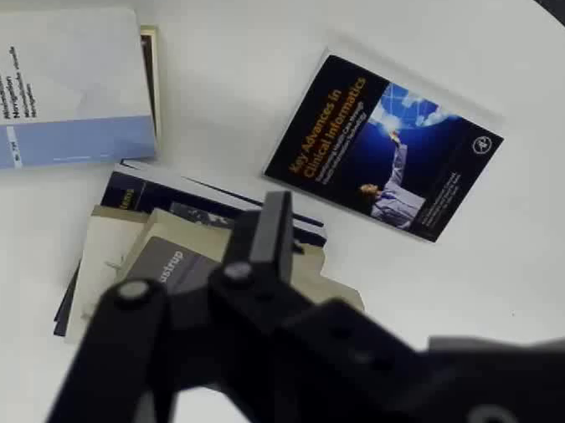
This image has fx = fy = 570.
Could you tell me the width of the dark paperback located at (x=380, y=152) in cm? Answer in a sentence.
The width across the dark paperback located at (x=380, y=152) works out to 15.3 centimetres.
